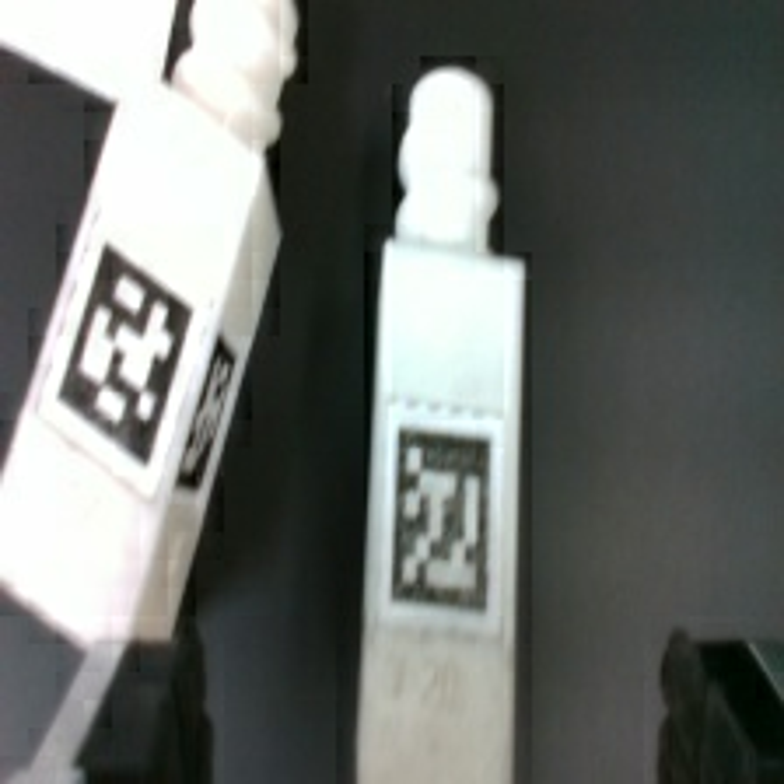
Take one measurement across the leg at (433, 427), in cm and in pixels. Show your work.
Actual size ~ 3.0 cm
Endpoints: (374, 426), (518, 429)
Size in pixels = sqrt((518 - 374)**2 + (429 - 426)**2) = 144 px
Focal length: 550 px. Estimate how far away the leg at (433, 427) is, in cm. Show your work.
Distance from the camera = focal length * actual size / size in pixels = 550 * 3.0 / 144 = 11.5 cm
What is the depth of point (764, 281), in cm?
15.3
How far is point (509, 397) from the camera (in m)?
0.114
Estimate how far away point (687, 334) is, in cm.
15.0
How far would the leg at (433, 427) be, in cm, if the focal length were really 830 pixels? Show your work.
Distance from the camera = focal length * actual size / size in pixels = 830 * 3.0 / 144 = 17.3 cm
